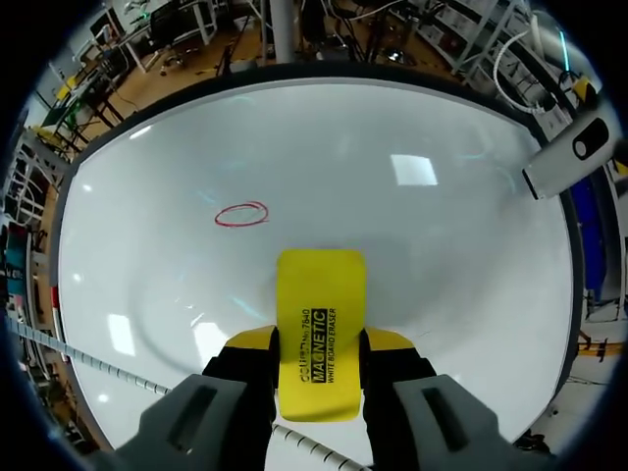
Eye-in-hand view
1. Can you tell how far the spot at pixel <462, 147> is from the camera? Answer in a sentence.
The spot at pixel <462, 147> has a depth from the camera of 164 mm.
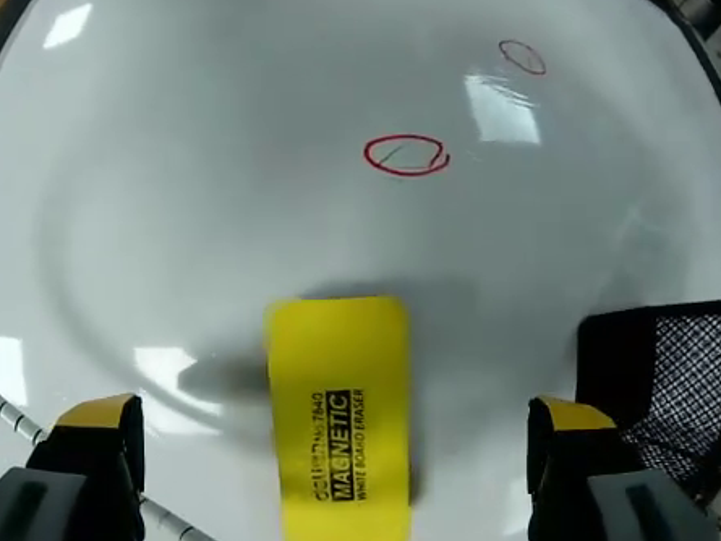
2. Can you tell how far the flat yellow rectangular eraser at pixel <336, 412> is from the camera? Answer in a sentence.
The flat yellow rectangular eraser at pixel <336, 412> has a depth from the camera of 110 mm.
